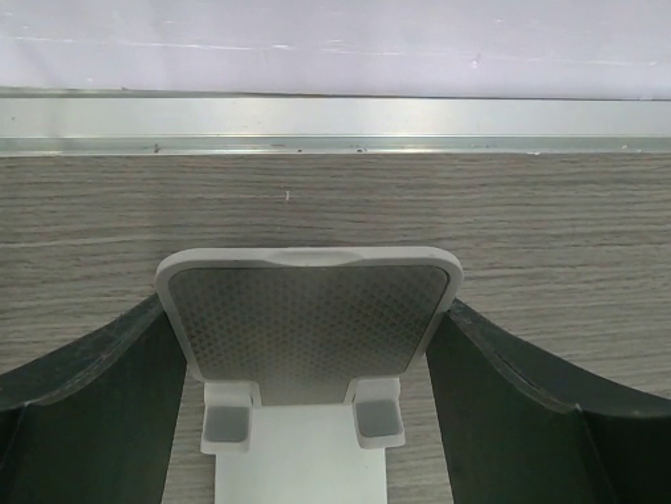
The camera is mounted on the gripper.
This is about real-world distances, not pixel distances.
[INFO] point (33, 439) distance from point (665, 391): 250 mm
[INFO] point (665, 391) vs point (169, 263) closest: point (169, 263)
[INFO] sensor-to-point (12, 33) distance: 228 mm
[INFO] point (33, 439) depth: 66 mm
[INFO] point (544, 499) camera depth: 75 mm
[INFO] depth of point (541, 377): 84 mm
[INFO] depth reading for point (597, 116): 278 mm
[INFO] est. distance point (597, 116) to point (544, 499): 255 mm
